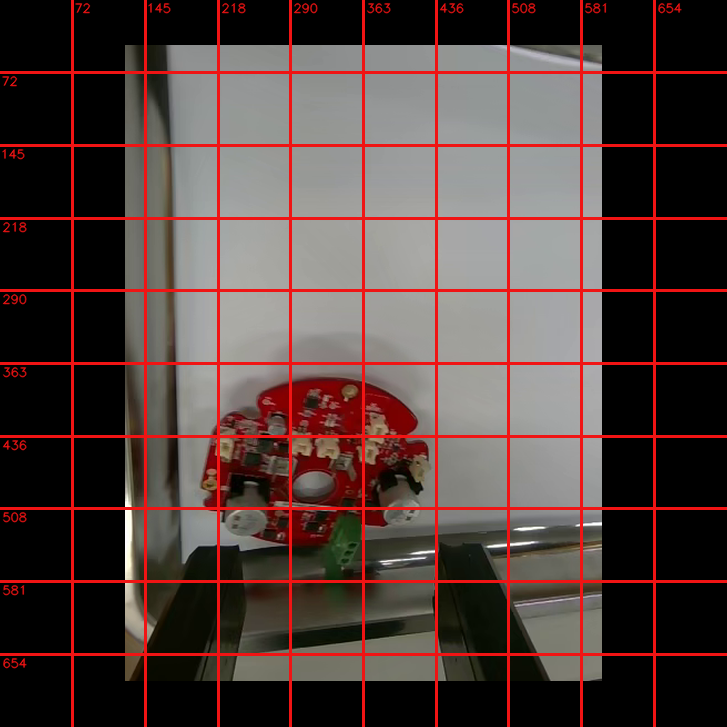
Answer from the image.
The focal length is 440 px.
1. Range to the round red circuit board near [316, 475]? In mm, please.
~183 mm
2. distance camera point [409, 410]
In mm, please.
~176 mm
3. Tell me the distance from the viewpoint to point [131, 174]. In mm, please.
~119 mm
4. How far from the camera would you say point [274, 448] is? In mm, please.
~169 mm
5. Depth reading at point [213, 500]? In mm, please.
~177 mm
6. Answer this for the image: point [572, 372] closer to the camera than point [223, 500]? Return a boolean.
false
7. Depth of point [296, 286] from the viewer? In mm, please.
~161 mm
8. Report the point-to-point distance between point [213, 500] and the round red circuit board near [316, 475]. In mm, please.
~43 mm
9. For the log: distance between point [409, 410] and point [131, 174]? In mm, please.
~125 mm
